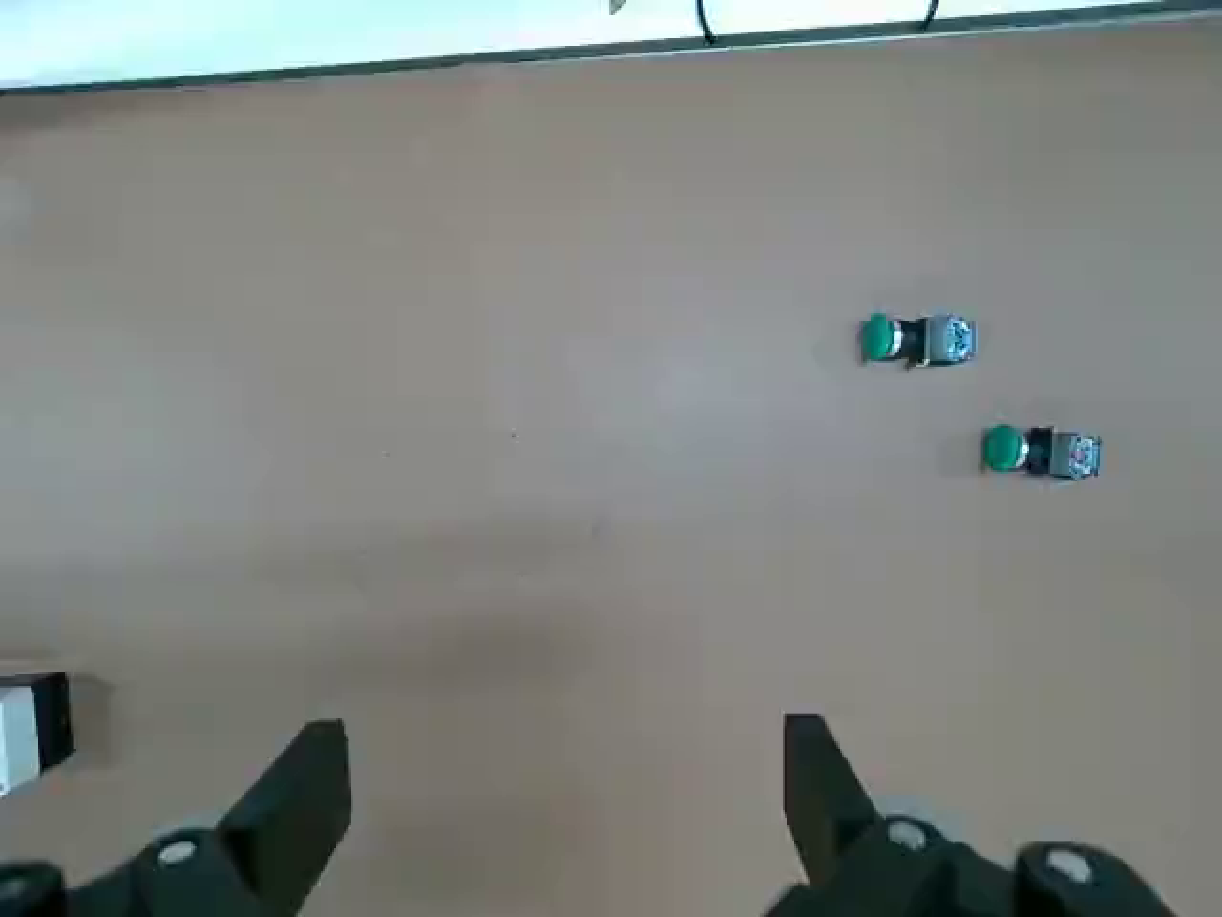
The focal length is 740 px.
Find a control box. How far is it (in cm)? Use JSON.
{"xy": [29, 726], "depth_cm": 55.9}
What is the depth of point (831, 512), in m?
0.60
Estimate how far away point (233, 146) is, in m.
0.59
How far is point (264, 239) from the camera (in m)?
0.59
